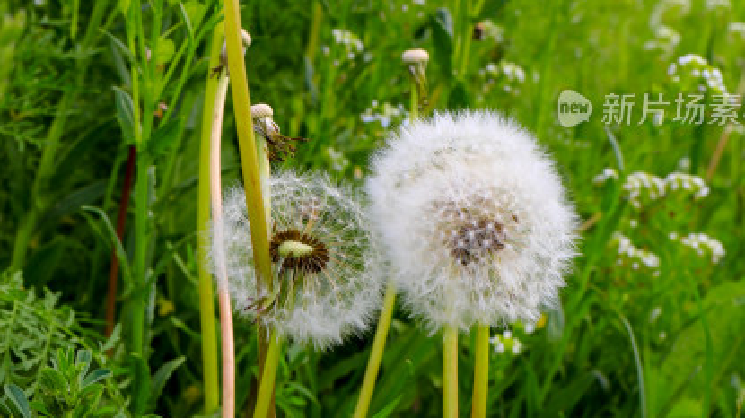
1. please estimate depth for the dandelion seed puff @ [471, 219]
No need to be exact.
around 13 inches
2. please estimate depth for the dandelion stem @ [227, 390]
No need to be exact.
around 14 inches
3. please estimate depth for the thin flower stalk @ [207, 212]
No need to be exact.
around 15 inches
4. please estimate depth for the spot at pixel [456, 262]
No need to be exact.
around 12 inches
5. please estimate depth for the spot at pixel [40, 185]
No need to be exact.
around 19 inches
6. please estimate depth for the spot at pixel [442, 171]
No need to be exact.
around 13 inches
